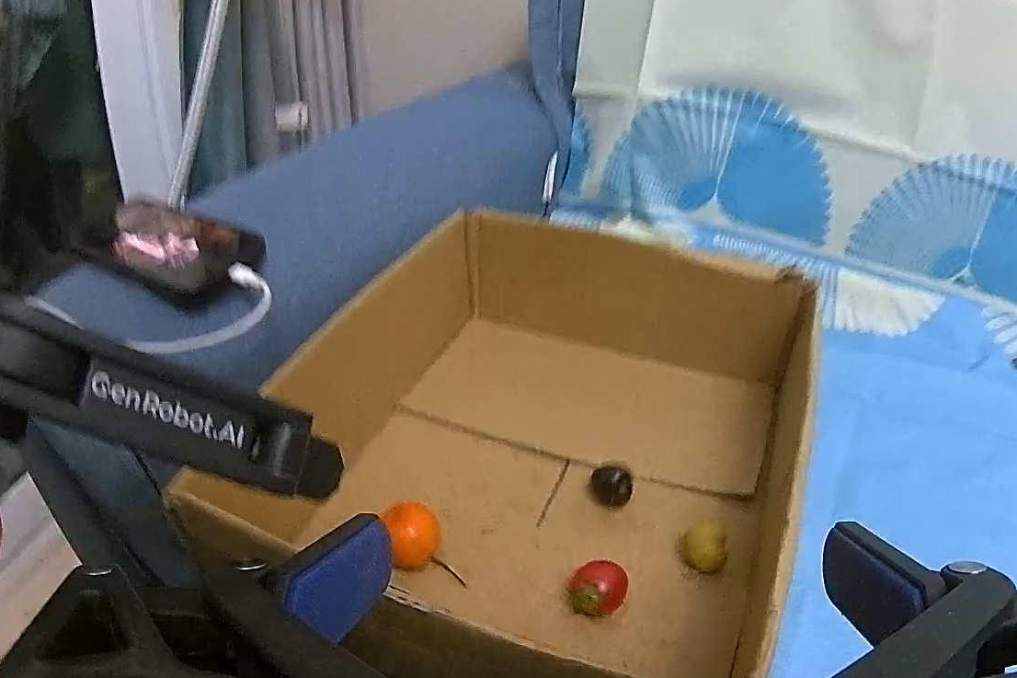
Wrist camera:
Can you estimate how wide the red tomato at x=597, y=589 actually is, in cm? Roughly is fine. 3 cm
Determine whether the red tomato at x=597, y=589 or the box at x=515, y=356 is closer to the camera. The red tomato
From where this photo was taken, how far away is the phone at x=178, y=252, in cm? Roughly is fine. 38 cm
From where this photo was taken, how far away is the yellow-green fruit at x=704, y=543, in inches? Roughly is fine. 15 in
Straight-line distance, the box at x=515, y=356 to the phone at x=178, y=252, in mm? 272 mm
